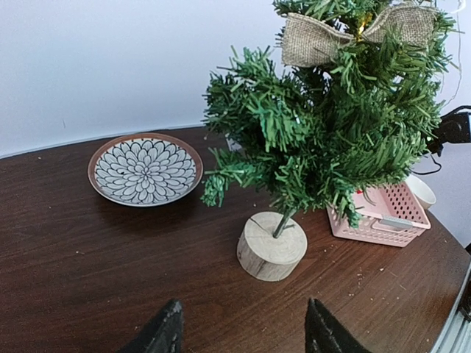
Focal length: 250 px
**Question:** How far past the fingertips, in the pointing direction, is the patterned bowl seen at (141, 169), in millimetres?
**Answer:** approx. 345 millimetres

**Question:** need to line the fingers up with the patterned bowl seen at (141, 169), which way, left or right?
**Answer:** left

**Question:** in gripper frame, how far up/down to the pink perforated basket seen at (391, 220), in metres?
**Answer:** down: 0.128 metres

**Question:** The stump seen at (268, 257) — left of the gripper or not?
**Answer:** no

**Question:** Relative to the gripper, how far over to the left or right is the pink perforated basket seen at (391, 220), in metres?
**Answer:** right: 0.260 metres

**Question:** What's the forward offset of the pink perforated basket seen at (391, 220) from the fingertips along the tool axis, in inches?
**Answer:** approx. 10.1 inches

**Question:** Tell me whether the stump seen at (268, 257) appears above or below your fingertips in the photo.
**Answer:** above

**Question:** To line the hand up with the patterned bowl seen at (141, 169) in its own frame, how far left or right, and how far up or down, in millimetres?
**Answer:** left: 193 millimetres; down: 68 millimetres

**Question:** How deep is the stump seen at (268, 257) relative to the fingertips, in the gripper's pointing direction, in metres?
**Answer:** approx. 0.181 metres

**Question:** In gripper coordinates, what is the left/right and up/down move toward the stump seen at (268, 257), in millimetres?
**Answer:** right: 32 millimetres; down: 128 millimetres

